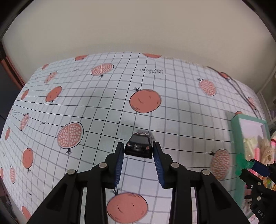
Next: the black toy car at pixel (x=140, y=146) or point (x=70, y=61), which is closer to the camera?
The black toy car at pixel (x=140, y=146)
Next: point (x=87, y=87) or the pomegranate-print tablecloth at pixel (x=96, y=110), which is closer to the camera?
The pomegranate-print tablecloth at pixel (x=96, y=110)
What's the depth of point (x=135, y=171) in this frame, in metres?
0.161 metres
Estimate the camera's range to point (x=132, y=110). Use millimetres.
219 millimetres
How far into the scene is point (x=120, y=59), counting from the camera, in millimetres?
317 millimetres
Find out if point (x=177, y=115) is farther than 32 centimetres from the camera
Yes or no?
No
